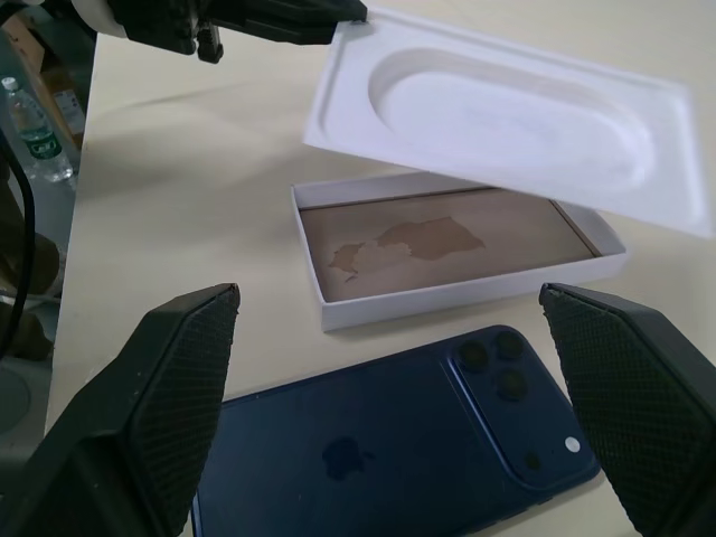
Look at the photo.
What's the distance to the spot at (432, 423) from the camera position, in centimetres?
17.7

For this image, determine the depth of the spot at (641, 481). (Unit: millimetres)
67

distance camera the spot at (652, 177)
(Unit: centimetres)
20.9

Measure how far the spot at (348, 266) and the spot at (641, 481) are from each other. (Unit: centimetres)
17.8

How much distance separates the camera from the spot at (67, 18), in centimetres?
23.1

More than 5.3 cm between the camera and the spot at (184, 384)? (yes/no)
yes

